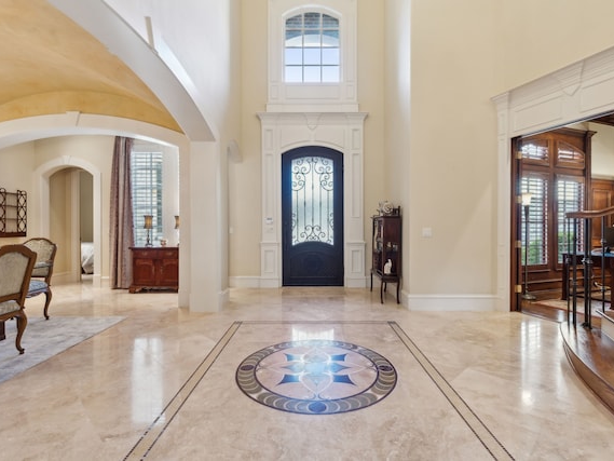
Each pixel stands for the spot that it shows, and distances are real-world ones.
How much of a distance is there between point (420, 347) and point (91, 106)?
5.46 metres

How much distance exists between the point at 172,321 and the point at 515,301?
4599 mm

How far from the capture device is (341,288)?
636 cm

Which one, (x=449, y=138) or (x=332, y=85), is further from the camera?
(x=332, y=85)

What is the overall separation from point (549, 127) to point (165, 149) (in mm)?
6447

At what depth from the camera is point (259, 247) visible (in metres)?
6.52

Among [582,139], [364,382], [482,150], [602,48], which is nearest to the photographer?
[364,382]

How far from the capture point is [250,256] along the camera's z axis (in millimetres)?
6541

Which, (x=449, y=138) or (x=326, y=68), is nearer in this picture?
(x=449, y=138)

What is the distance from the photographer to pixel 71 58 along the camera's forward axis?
350 cm

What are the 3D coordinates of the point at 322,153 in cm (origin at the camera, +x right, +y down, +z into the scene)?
(29, -150, 654)

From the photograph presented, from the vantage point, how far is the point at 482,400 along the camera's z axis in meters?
2.30

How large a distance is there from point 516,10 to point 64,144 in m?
8.07

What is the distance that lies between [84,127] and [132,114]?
0.73 metres

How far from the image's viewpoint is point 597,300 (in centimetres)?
487

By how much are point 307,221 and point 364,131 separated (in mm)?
2088

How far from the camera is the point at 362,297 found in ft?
18.4

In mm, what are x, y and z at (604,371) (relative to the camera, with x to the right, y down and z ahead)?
(2181, 1035, 2444)

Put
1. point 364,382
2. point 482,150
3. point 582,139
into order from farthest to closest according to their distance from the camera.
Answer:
point 582,139
point 482,150
point 364,382

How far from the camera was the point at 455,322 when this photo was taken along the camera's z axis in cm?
417

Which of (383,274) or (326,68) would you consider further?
(326,68)

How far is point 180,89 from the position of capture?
11.4 feet

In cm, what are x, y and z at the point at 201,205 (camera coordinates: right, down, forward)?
(-147, -34, 463)
